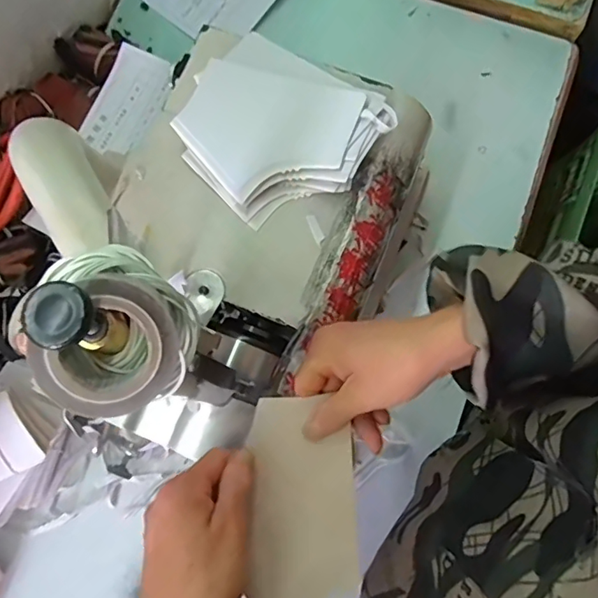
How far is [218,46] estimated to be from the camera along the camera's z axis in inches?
17.67

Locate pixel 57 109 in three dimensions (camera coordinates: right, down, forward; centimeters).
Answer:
(-25.4, -19.9, 53.5)

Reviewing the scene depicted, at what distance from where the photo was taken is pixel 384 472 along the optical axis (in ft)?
1.653

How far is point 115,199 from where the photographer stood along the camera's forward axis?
42.2 centimetres

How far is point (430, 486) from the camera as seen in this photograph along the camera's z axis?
1.361ft

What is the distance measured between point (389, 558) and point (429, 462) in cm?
8.2

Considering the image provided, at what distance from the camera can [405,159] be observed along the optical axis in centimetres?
43.0

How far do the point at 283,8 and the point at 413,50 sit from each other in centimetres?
16.7

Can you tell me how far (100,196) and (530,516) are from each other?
326 mm

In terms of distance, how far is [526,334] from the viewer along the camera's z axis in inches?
12.05

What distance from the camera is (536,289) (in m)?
0.307

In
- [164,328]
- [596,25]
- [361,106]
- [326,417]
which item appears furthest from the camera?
[596,25]

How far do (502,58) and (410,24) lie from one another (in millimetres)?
113

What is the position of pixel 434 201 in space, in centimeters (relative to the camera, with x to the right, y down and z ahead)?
(14.8, -10.6, 55.8)

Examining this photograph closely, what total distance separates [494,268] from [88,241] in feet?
0.777

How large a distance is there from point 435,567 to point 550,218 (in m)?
0.930

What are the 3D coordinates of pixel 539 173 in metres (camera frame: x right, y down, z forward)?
(0.267, -0.140, 0.567)

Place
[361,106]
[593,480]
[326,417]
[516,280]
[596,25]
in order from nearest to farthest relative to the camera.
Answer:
[593,480] < [516,280] < [326,417] < [361,106] < [596,25]

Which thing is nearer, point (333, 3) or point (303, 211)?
point (303, 211)

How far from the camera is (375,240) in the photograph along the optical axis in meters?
0.416

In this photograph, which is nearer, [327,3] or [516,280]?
[516,280]

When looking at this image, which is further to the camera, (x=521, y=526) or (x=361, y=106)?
(x=361, y=106)

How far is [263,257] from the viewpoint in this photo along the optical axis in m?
0.406
